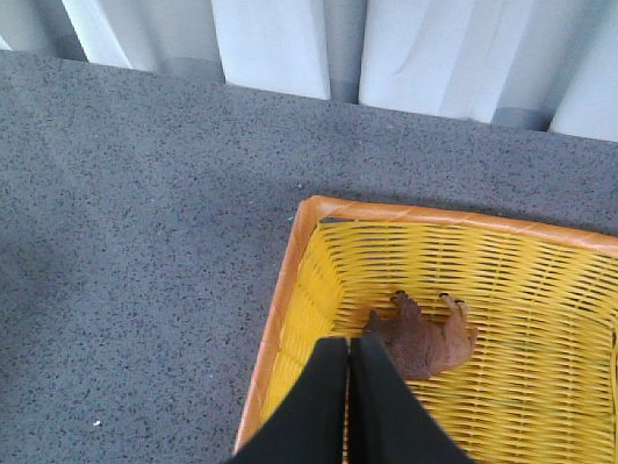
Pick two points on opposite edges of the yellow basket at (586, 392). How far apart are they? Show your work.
Physical size ≈ 16.7 cm
Edge pixels: (485, 460), (533, 223)
Apparent size = √((533 − 485)² + (460 − 223)²) = 242 px
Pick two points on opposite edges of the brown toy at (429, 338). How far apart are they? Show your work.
Physical size ≈ 6.5 cm
Edge pixels: (396, 292), (450, 368)
Apparent size = √((450 − 396)² + (368 − 292)²) = 93 px
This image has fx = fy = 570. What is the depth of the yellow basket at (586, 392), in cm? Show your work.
Distance from the camera = focal length × physical size / apparent size = 570 × 16.7 / 242 = 39.3 cm
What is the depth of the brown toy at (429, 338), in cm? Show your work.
Distance from the camera = focal length × physical size / apparent size = 570 × 6.5 / 93 = 39.8 cm
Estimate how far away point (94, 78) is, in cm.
54.1
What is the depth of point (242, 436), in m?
0.333
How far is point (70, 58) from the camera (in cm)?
56.5
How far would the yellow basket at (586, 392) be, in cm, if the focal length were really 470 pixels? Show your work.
Distance from the camera = focal length × physical size / apparent size = 470 × 16.7 / 242 = 32.4 cm
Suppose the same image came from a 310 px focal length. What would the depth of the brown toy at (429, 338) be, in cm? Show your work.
Distance from the camera = focal length × physical size / apparent size = 310 × 6.5 / 93 = 21.7 cm
